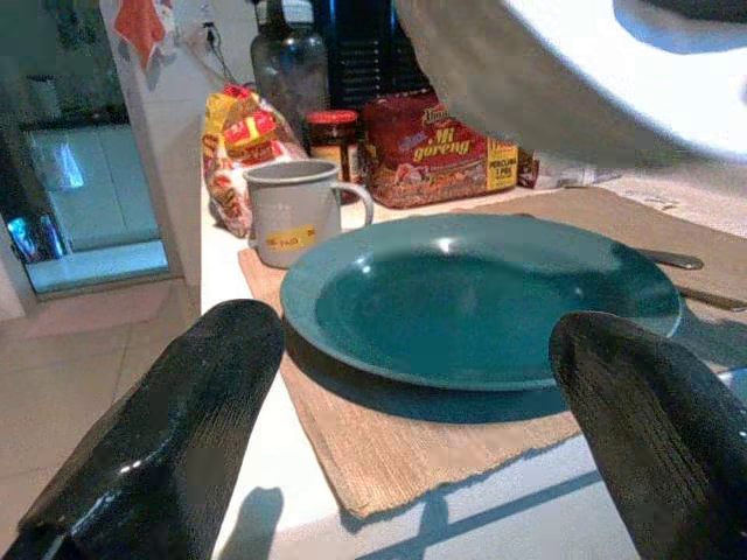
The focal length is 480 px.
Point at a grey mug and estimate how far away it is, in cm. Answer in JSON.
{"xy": [299, 210], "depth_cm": 38.7}
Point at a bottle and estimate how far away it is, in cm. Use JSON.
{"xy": [288, 54], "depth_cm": 55.1}
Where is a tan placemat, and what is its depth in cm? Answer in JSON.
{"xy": [385, 438], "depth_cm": 22.2}
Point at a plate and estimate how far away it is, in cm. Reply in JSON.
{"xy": [479, 299], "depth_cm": 32.5}
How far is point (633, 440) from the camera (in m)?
0.075
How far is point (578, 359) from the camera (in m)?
0.093
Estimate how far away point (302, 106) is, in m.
0.575
